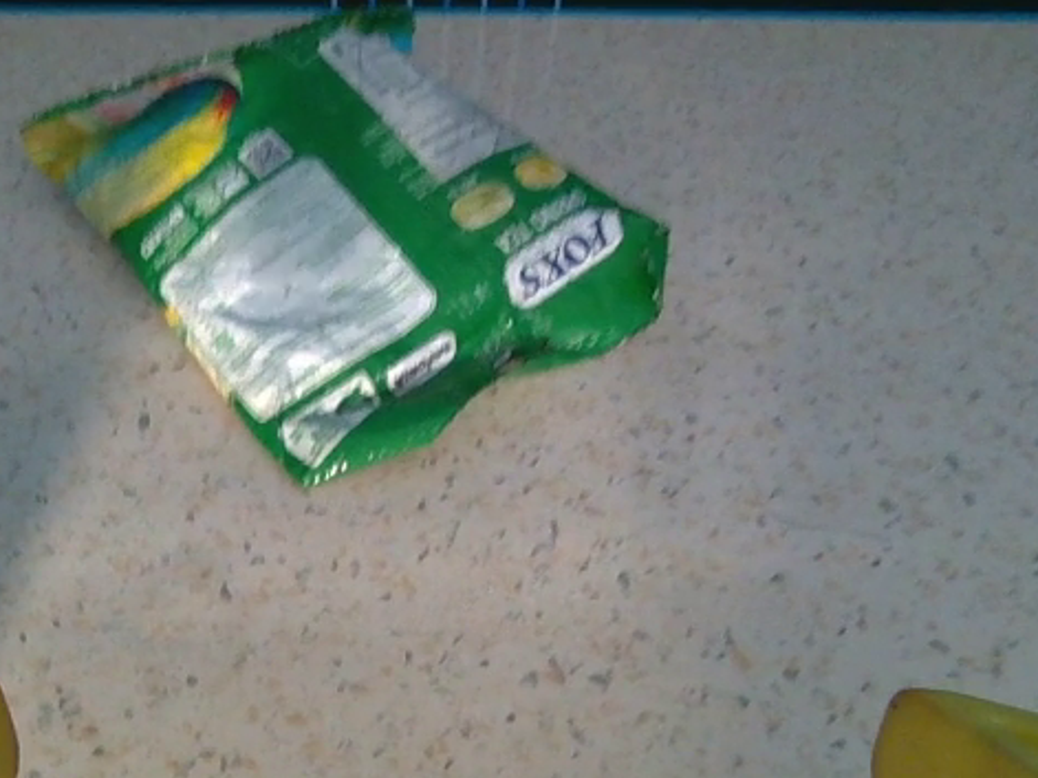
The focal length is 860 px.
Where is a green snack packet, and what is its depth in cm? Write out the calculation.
Location: (349, 239)
Opposite edges: (188, 345), (479, 109)
Size in pixels = √((479 − 188)² + (345 − 109)²) = 375 px
Actual size ≈ 11.0 cm
Depth = focal length × actual size / size in pixels = 860 × 11.0 / 375 = 25.2 cm
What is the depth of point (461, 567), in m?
0.198
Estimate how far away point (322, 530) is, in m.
0.203
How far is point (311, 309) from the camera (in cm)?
22.7
